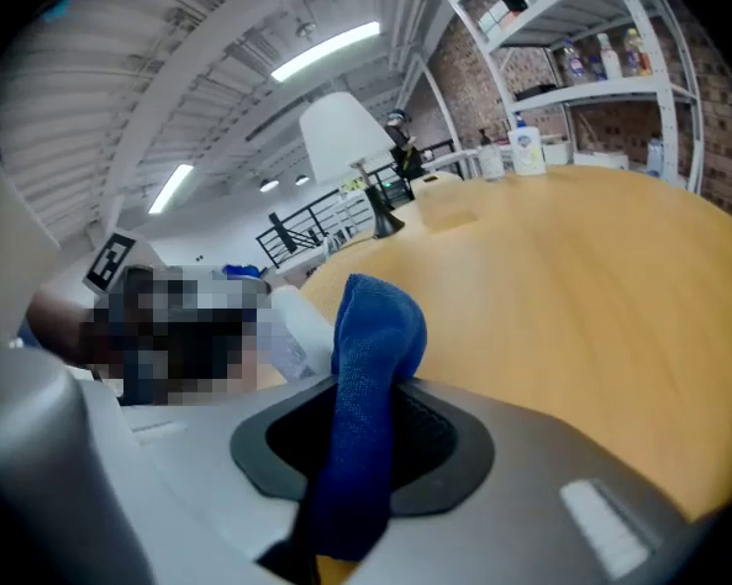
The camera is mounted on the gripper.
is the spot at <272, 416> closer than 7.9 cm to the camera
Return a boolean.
true
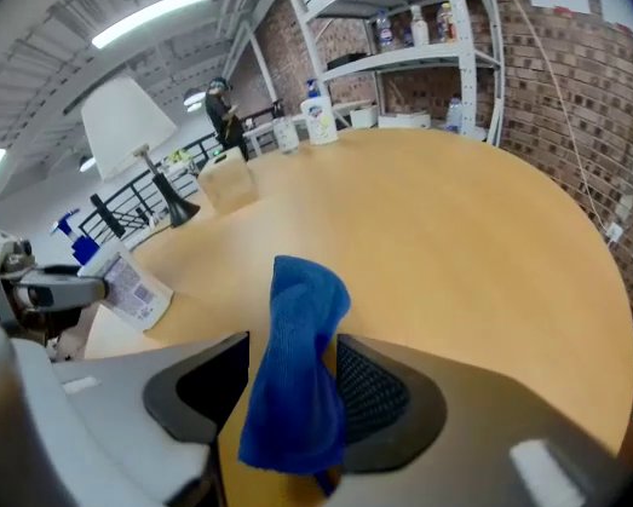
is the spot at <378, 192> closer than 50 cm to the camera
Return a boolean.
true
